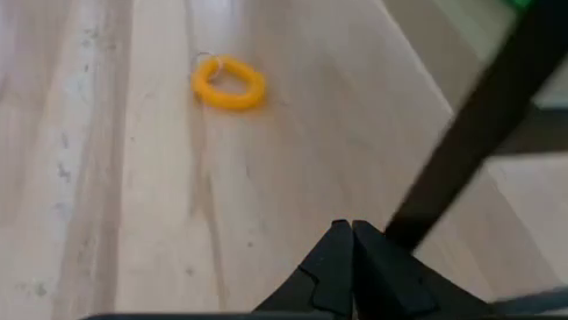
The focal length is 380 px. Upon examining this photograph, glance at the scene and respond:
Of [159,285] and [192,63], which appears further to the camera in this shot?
[192,63]

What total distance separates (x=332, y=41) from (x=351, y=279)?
0.296 m

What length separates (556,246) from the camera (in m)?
0.223

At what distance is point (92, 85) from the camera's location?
252 millimetres

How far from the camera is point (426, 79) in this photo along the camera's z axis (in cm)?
31.9

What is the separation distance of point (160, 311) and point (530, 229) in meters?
0.223

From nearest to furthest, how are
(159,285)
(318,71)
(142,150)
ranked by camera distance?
(159,285), (142,150), (318,71)

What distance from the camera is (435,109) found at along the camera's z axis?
0.961ft

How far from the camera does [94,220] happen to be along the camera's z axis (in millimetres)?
192

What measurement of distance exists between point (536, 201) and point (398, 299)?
0.240 m

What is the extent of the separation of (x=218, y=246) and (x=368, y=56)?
0.219 metres

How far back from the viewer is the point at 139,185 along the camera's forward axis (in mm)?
209

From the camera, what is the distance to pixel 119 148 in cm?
22.3

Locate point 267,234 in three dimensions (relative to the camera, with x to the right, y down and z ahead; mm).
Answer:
(-8, 40, 200)

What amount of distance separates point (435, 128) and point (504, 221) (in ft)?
0.278

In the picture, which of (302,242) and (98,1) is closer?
(302,242)

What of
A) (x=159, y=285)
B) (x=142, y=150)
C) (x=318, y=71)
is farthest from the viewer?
(x=318, y=71)

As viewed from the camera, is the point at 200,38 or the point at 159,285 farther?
the point at 200,38

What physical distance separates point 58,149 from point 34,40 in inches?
4.17

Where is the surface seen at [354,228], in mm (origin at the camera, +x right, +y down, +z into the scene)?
(19, 18, 97)

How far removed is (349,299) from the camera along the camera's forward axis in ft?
0.204

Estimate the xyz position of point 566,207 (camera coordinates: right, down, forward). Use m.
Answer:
(0.199, 0.033, 0.246)

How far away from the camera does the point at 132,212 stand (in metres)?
0.198
